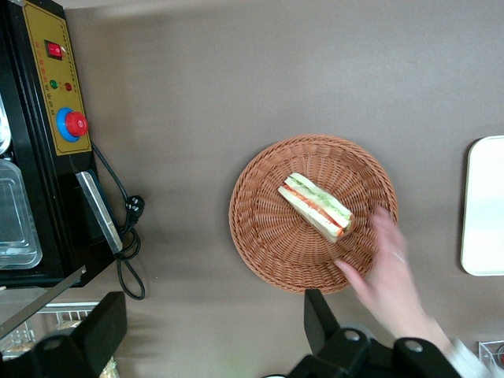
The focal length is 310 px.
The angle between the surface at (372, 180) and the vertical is 30 degrees.
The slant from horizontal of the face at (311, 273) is 56 degrees.
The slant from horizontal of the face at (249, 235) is 57 degrees.
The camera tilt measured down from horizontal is 77 degrees.
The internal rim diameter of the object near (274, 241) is 27.1 cm.
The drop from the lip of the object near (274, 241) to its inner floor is 4.3 cm.
